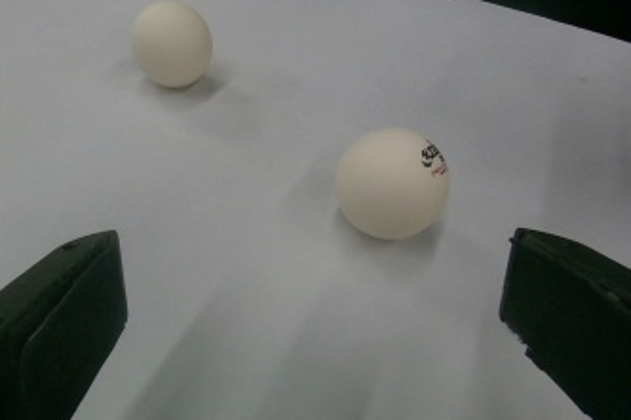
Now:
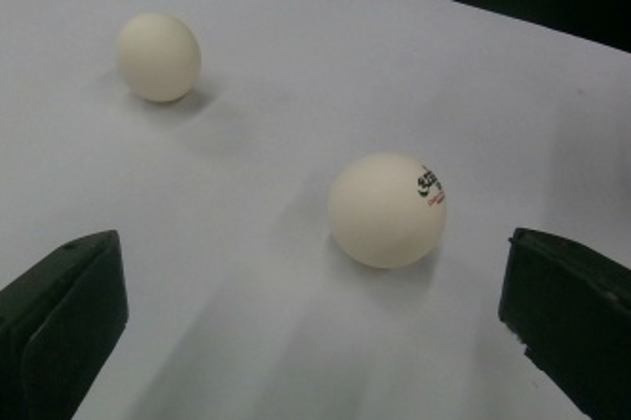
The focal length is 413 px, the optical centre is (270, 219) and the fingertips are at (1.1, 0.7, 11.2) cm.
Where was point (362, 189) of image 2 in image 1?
[368, 162]
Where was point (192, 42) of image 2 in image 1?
[205, 30]
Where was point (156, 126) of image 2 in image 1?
[170, 110]
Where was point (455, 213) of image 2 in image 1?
[458, 192]
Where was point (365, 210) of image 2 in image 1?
[372, 181]
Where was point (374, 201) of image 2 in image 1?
[380, 172]
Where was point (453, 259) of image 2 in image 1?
[456, 232]
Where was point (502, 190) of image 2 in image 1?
[504, 171]
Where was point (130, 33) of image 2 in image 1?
[145, 19]
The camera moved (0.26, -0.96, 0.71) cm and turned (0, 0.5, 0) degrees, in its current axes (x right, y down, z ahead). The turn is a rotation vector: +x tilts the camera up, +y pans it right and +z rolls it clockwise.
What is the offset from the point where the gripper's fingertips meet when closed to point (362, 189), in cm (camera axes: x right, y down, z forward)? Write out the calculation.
In image 1: (368, 162)
Lens distortion: small
With the camera's turn undone = (368, 162) rotated by (0, -0.5, 0) degrees = (364, 162)
Shift in y = 162 - 189 = -27 px
Pixels from centre = 162 - 219 = -57 px
Depth = (focal length * move down - pixels from centre * move ahead) / shift = (413 * (-0.96) - (-57) * 0.71) / (-27) = (-396.48 - (-40.47)) / (-27) = -356.01 / (-27) = 13.2 cm
Right of the camera = (x - centre x) * depth / focal length = (362 - 270) * 13.2 / 413 = 2.9 cm
Down from the camera = (y - centre y) * depth / focal length = (189 - 219) * 13.2 / 413 = -1.0 cm
Offset = (right, down, depth) - fingertips = (2.9, -1.0, 13.2) - (1.1, 0.7, 11.2) = (1.8, -1.7, 2.0) cm
Between the fingers? no
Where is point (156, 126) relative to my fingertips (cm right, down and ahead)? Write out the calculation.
In image 1: (170, 110)
Lens distortion: small
With the camera's turn undone = (170, 110) rotated by (0, -0.5, 0) degrees = (166, 110)
Shift in y = 110 - 126 = -16 px
Pixels from centre = 110 - 219 = -109 px
Depth = (focal length * move down - pixels from centre * move ahead) / shift = (413 * (-0.96) - (-109) * 0.71) / (-16) = (-396.48 - (-77.39)) / (-16) = -319.09 / (-16) = 19.9 cm
Right of the camera = (x - centre x) * depth / focal length = (156 - 270) * 19.9 / 413 = -5.5 cm
Down from the camera = (y - centre y) * depth / focal length = (126 - 219) * 19.9 / 413 = -4.5 cm
Offset = (right, down, depth) - fingertips = (-5.5, -4.5, 19.9) - (1.1, 0.7, 11.2) = (-6.6, -5.2, 8.7) cm
Between the fingers? no
